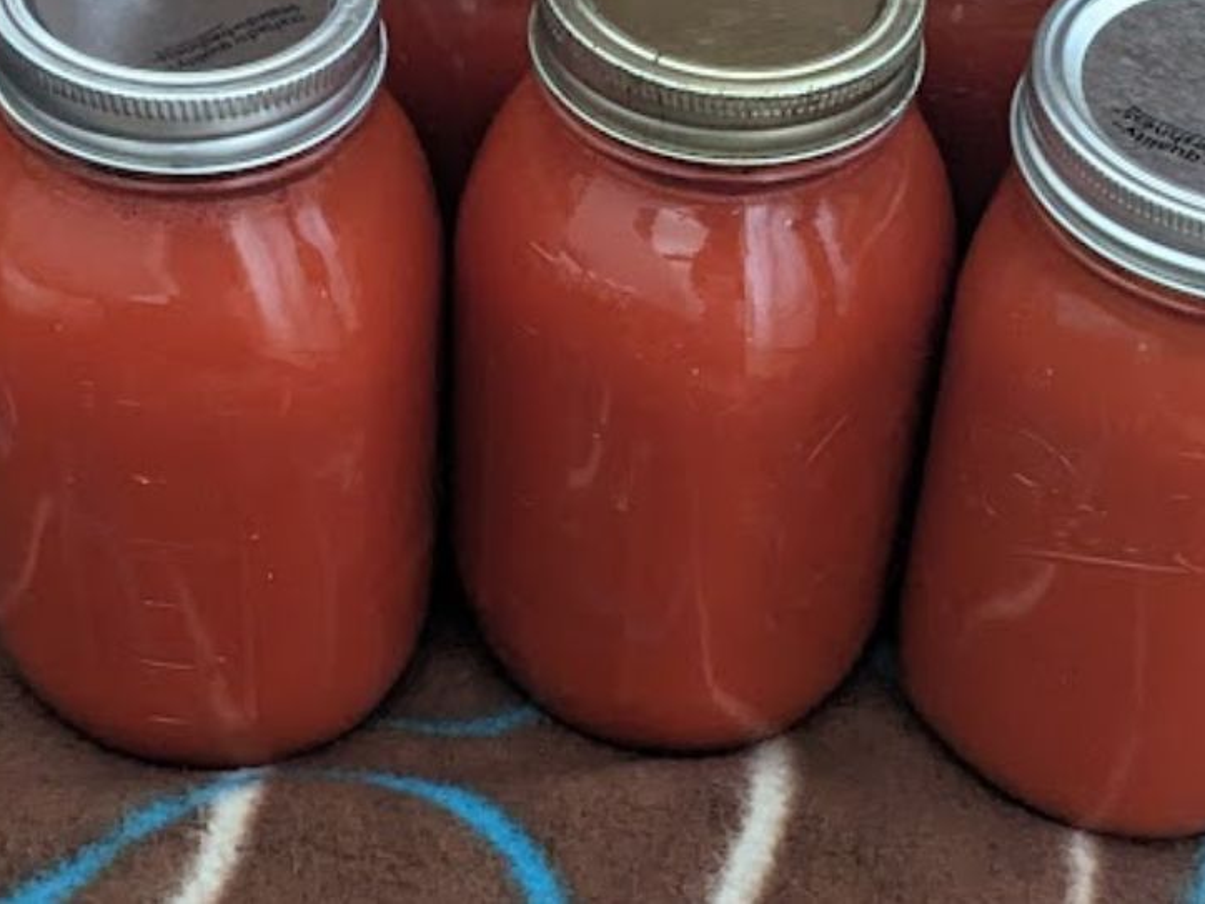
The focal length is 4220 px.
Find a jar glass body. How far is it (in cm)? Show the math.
Position in the image: (689, 417)
Edges: (653, 743), (711, 172)
Apparent size = √((711 - 653)² + (743 - 172)²) = 574 px
Real size ≈ 11.1 cm
Depth = focal length × real size / apparent size = 4220 × 11.1 / 574 = 81.6 cm
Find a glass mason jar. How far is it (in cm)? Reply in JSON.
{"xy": [197, 323], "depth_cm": 78.3}
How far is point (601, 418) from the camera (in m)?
0.810
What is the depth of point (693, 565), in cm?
83.0
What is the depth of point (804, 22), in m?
0.784
